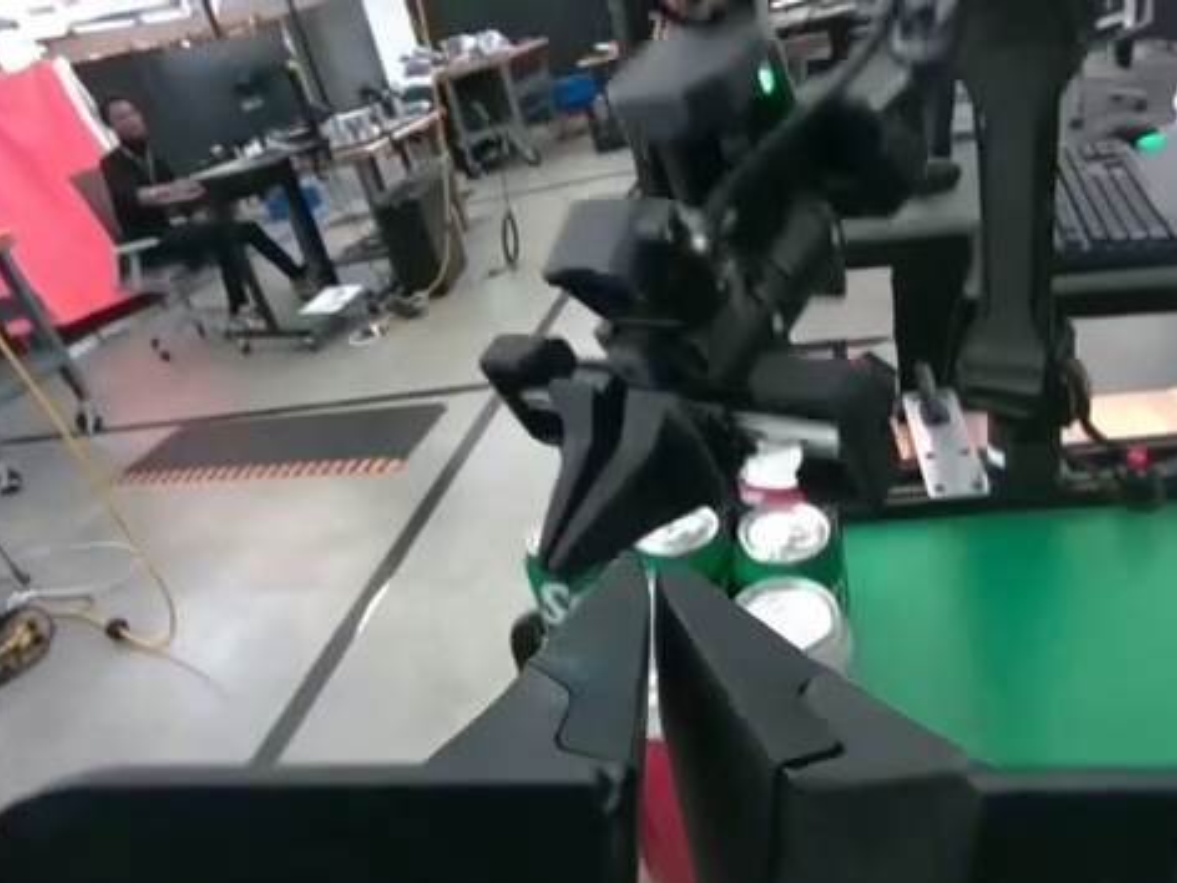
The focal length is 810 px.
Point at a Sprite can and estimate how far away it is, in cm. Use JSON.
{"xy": [786, 537], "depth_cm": 46.7}
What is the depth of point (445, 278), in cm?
444.7
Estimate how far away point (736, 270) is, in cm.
33.1
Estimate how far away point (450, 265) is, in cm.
446.6
